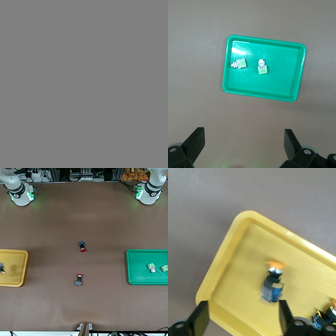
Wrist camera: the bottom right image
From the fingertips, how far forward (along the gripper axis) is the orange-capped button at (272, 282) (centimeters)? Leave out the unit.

16.3

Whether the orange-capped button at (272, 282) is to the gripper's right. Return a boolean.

True

